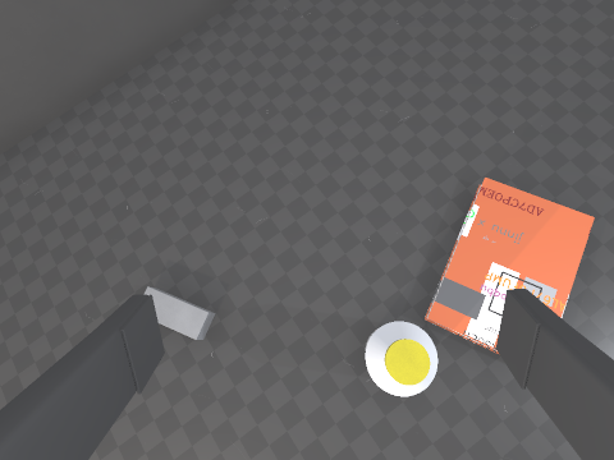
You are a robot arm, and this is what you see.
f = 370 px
Prompt: Can you measure the book seen at (508, 258) to the bottle seen at (401, 358)? Tell me briefly.
Response: About 0.208 m.

Prompt: Can you measure the spot at (302, 8) to the spot at (233, 90)? Tell me briefly.
Response: About 0.164 m.

Prompt: Can you measure the block seen at (181, 314) to the spot at (608, 32)? Tell me briefly.
Response: About 0.640 m.

Prompt: Can you measure the spot at (35, 206) to the spot at (105, 130)? Tell me briefly.
Response: About 0.138 m.

Prompt: Can you measure the spot at (77, 49) to the spot at (499, 231)? Tell me briefly.
Response: About 0.570 m.

Prompt: what is distance of the block seen at (181, 314) to the camera
Answer in a sentence.
Response: The camera is 0.424 m from the block seen at (181, 314).

